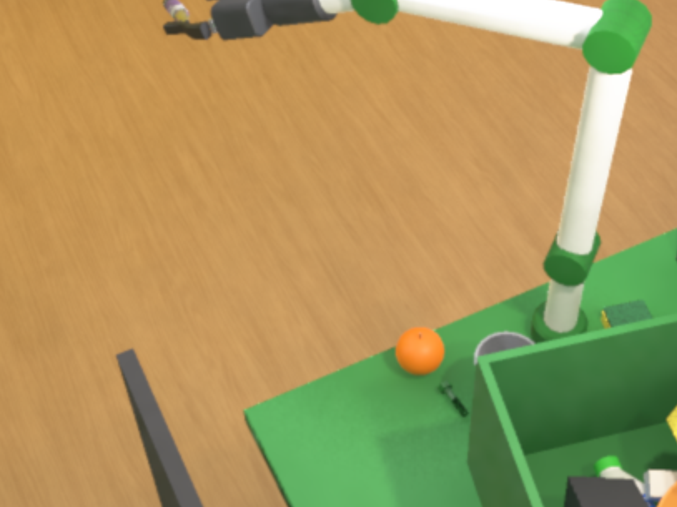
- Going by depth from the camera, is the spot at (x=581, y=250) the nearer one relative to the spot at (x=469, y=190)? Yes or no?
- Yes
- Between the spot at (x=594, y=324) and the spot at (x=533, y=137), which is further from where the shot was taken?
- I think the spot at (x=533, y=137).
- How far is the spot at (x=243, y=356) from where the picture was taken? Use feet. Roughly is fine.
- 8 feet from the camera.
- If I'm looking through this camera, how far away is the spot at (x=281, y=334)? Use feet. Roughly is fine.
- About 8 feet from the camera.
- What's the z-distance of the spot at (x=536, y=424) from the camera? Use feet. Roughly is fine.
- Looks like 4 feet.
